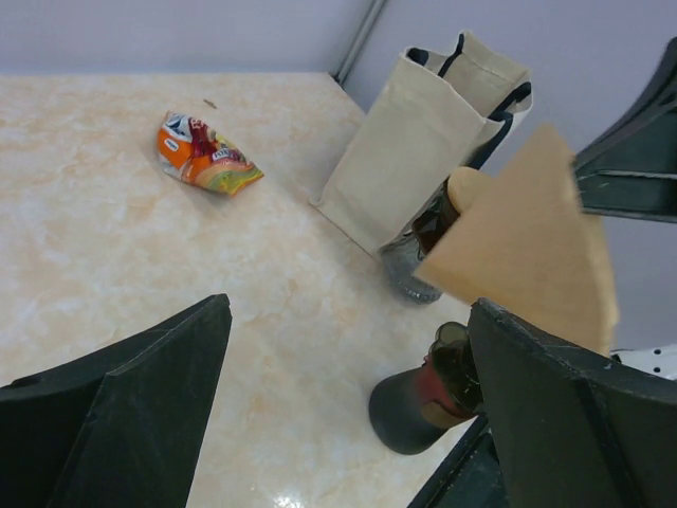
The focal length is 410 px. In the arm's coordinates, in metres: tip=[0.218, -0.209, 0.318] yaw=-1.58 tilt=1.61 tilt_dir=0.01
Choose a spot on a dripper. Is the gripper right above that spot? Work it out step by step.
Dripper: at (457, 363)
Where the gripper would land: (195, 491)
Gap right in the image ≈ 0.185 m
Gap up in the image ≈ 0.096 m
Image right, in the arm's axes = (cos(yaw), sin(yaw)) = (cos(-1.58), sin(-1.58)) = (-0.009, -1.000)
Image up, in the arm's axes = (-sin(yaw), cos(yaw)) = (1.000, -0.009)
Move = gap right × image right + gap up × image up = 0.185 × (-0.009, -1.000) + 0.096 × (1.000, -0.009) = (0.094, -0.186) m
New position = tip + move = (0.218, -0.209) + (0.094, -0.186) = (0.312, -0.395) m
Length of the move = √(0.094² + (-0.186)²) = 0.208 m
Lined up (within 0.02 m)? 0.208 ≥ 0.02, so no
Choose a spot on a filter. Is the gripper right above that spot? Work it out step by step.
Filter: at (524, 243)
Where the gripper would land: (195, 491)
Gap right in the image ≈ 0.093 m
Gap up in the image ≈ 0.061 m
Image right, in the arm's axes = (cos(yaw), sin(yaw)) = (cos(-1.58), sin(-1.58)) = (-0.009, -1.000)
Image up, in the arm's axes = (-sin(yaw), cos(yaw)) = (1.000, -0.009)
Move = gap right × image right + gap up × image up = 0.093 × (-0.009, -1.000) + 0.061 × (1.000, -0.009) = (0.060, -0.094) m
New position = tip + move = (0.218, -0.209) + (0.060, -0.094) = (0.278, -0.303) m
Length of the move = √(0.060² + (-0.094)²) = 0.112 m
Lined up (within 0.02 m)? 0.112 ≥ 0.02, so no
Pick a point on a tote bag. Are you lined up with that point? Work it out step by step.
Tote bag: at (423, 148)
Where the gripper would land: (195, 491)
Gap right in the image ≈ 0.158 m
Gap up in the image ≈ 0.365 m
Image right, in the arm's axes = (cos(yaw), sin(yaw)) = (cos(-1.58), sin(-1.58)) = (-0.009, -1.000)
Image up, in the arm's axes = (-sin(yaw), cos(yaw)) = (1.000, -0.009)
Move = gap right × image right + gap up × image up = 0.158 × (-0.009, -1.000) + 0.365 × (1.000, -0.009) = (0.364, -0.161) m
New position = tip + move = (0.218, -0.209) + (0.364, -0.161) = (0.582, -0.370) m
Length of the move = √(0.364² + (-0.161)²) = 0.398 m
Lined up (within 0.02 m)? 0.398 ≥ 0.02, so no
